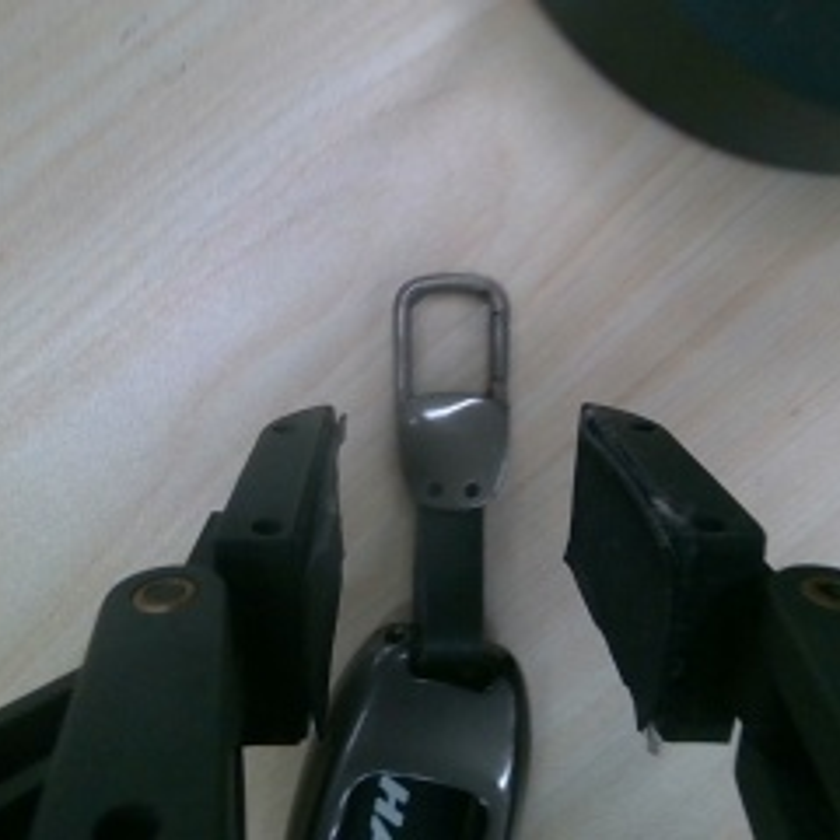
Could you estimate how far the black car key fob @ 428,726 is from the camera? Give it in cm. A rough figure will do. 13 cm, roughly.
